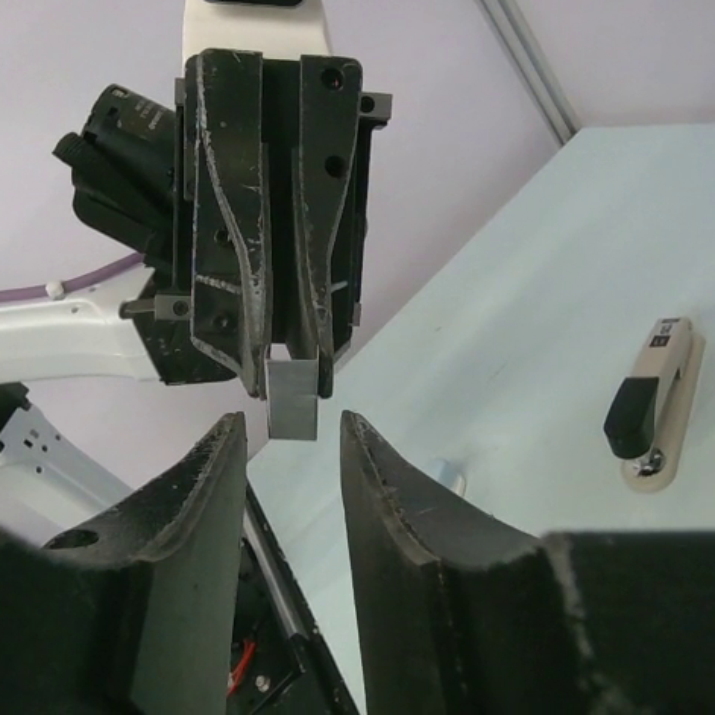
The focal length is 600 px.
The staples is approximately 1.3cm in width.
Between the staples and the stapler, the greater distance from the camera belongs to the stapler.
